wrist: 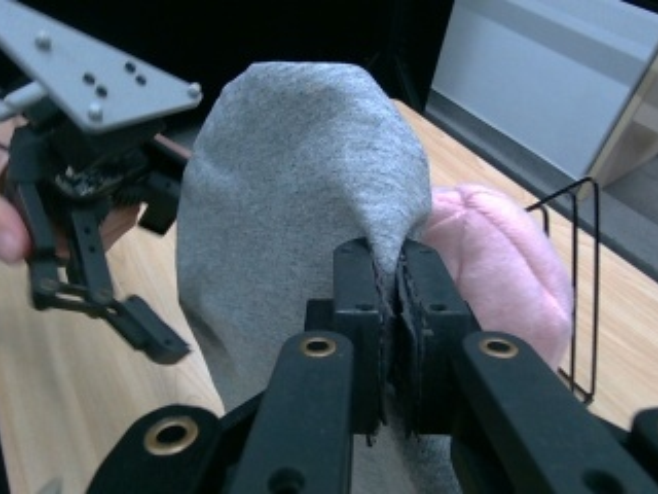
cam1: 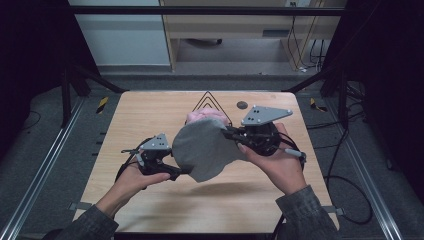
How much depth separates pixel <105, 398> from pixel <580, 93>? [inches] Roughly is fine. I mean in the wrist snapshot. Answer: It's 39 inches deeper.
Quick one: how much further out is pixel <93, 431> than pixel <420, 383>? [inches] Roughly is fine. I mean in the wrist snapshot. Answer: That's about 11 inches.
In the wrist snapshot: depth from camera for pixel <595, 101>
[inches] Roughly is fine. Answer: 52 inches from the camera.
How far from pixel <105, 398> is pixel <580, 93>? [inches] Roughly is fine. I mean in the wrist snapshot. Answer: My estimate is 59 inches.
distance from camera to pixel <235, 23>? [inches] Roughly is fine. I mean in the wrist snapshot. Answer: It's about 40 inches away.
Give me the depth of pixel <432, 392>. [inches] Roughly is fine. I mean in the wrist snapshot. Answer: 3 inches or so.
